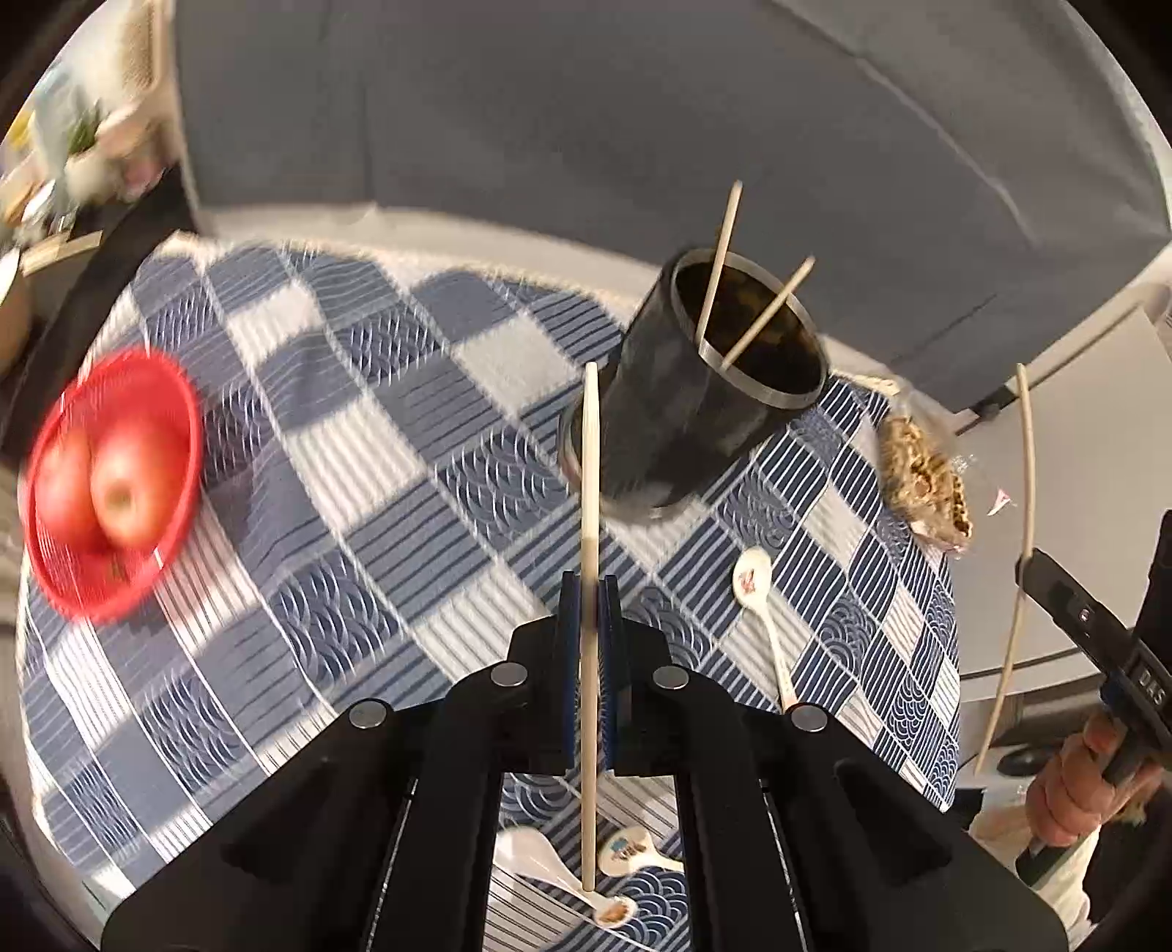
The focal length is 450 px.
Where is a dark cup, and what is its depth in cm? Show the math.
Position in the image: (677, 418)
Opposite edges: (633, 319), (740, 456)
Size in pixels = √((740 − 633)² + (456 − 319)²) = 174 px
True size ≈ 9.0 cm
Depth = focal length × true size ÷ size in pixels = 450 × 9.0 ÷ 174 = 23.3 cm
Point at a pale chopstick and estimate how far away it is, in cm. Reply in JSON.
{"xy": [783, 295], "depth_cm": 22.8}
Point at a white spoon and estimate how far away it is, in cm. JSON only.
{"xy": [754, 570], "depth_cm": 33.5}
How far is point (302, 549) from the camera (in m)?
0.237
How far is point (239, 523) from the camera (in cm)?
22.6
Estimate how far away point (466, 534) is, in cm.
27.9
